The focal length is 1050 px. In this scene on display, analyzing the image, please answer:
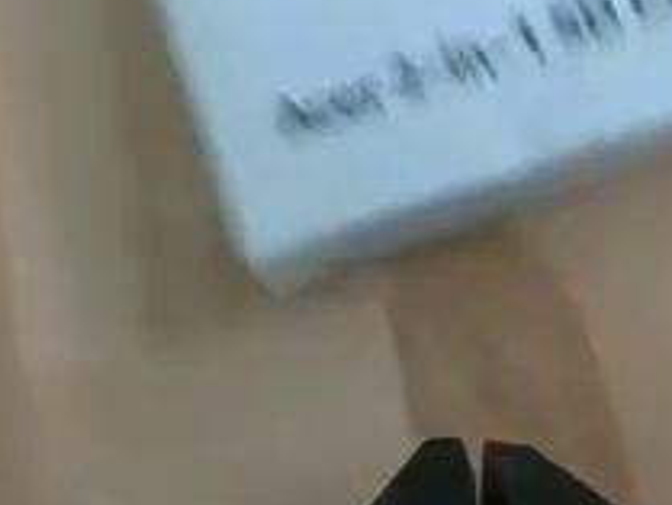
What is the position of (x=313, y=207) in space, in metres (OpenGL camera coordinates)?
(-0.002, 0.005, -0.117)

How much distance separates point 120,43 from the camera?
0.14 meters

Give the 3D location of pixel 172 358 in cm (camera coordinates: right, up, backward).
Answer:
(-2.0, -1.3, -12.8)

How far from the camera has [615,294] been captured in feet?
0.39

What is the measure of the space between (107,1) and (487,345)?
0.07 m

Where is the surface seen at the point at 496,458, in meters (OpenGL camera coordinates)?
(0.015, -0.020, -0.099)

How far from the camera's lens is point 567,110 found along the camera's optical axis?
0.375 ft

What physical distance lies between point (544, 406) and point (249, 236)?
0.127 feet

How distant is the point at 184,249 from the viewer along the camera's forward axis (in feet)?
0.43

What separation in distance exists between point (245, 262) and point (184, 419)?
0.02 metres

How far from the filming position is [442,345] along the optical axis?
12.3 centimetres

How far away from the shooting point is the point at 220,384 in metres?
0.13

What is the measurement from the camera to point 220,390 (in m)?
0.13

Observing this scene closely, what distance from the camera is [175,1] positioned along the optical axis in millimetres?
126

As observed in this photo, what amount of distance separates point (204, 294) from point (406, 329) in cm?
2.5

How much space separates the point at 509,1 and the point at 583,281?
0.03 m

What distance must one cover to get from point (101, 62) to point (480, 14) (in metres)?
0.05

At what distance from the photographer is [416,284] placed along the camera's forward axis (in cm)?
12.5
